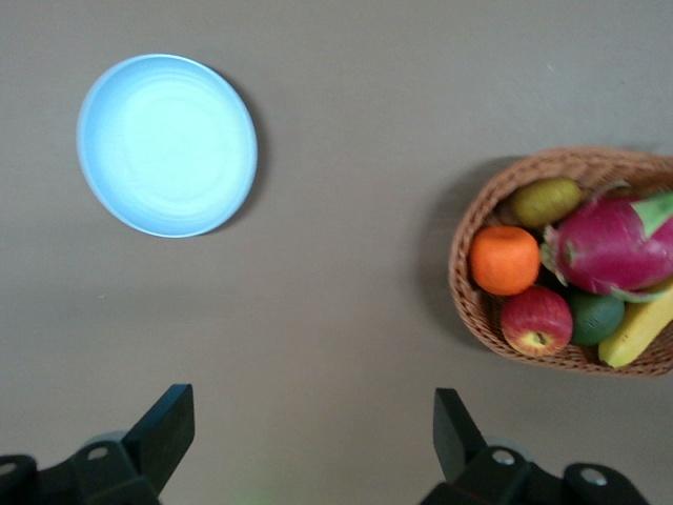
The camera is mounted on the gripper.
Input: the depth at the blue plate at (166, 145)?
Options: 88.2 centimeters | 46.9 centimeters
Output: 46.9 centimeters
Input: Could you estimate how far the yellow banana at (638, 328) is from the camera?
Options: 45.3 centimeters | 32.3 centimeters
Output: 45.3 centimeters
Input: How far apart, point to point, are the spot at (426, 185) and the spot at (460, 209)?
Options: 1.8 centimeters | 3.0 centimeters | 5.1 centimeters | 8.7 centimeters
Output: 5.1 centimeters
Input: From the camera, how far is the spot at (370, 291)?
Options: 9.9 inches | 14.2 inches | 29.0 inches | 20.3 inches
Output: 20.3 inches
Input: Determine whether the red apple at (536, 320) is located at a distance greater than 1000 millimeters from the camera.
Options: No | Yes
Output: No
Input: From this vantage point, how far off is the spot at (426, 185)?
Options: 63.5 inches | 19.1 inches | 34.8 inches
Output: 19.1 inches
